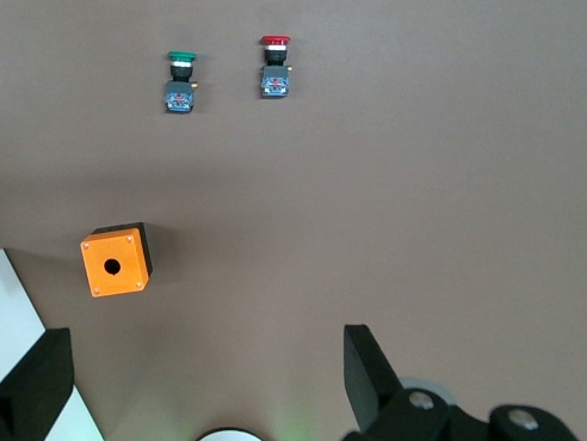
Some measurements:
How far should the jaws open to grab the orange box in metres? 0.084 m
